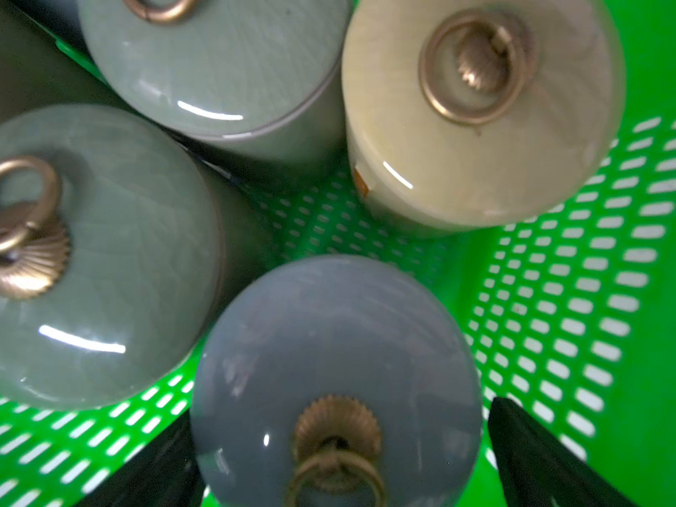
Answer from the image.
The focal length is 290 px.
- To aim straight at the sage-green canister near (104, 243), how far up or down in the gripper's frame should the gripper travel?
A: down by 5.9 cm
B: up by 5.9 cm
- B
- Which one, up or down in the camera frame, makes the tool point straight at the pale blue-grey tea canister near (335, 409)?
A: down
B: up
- B
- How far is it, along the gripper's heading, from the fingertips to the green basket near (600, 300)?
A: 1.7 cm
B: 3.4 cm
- A
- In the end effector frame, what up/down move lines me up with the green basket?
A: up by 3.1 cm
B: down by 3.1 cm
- A
